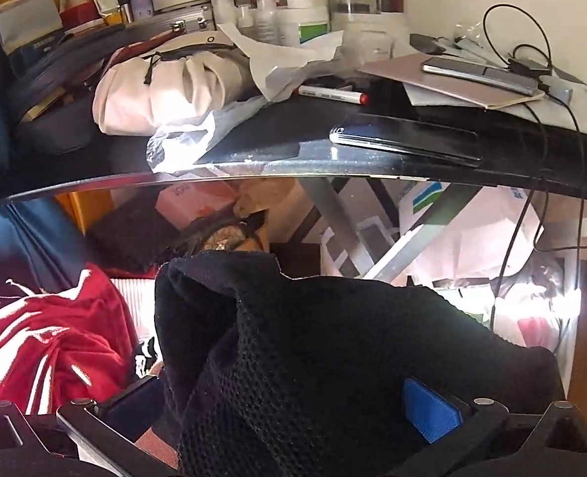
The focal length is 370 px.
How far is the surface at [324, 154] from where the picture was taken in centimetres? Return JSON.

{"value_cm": 37.4}

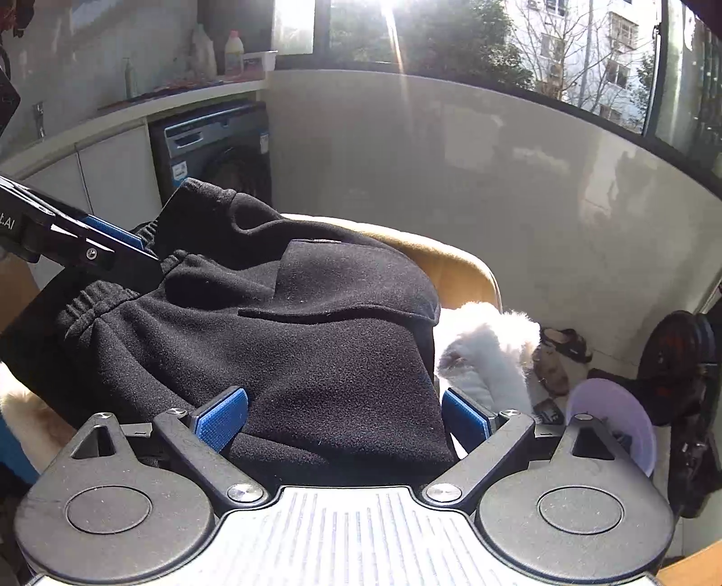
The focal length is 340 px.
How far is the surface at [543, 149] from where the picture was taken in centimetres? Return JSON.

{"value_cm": 98.0}

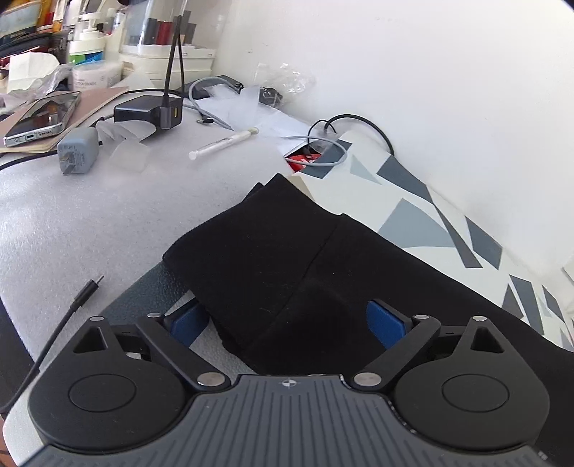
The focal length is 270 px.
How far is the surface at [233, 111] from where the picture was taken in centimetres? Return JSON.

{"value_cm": 38.4}

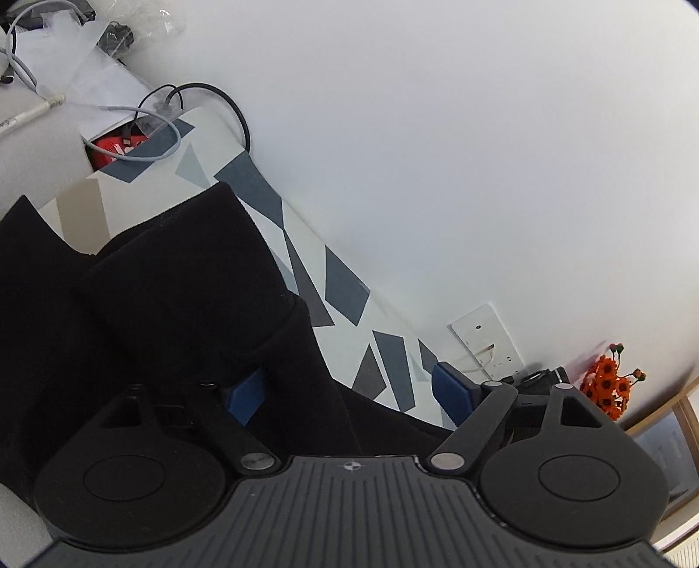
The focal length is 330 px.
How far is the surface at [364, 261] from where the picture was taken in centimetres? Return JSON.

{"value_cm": 50.4}

